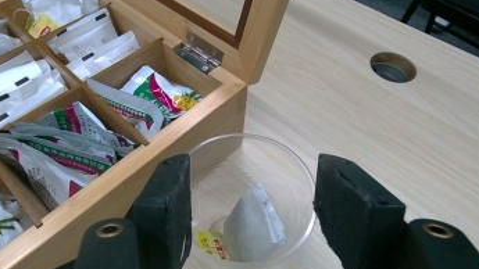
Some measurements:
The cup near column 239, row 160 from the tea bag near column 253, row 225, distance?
about 40 mm
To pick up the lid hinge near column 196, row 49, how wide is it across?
about 20 mm
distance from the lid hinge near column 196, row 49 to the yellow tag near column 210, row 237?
about 141 mm
